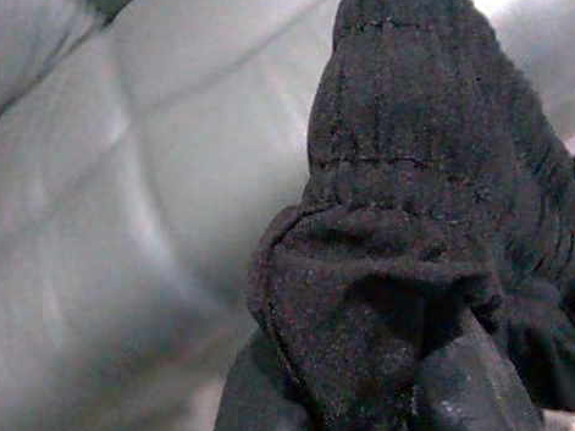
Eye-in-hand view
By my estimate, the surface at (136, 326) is 482 millimetres from the camera.
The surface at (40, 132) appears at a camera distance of 653 millimetres.
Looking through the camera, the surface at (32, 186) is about 612 millimetres away.
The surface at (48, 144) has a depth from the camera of 634 millimetres.
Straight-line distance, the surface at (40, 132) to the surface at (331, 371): 685 millimetres.
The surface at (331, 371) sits 61 millimetres from the camera.
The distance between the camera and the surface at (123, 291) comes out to 476 millimetres.
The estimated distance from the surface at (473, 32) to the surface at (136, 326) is 452 millimetres.
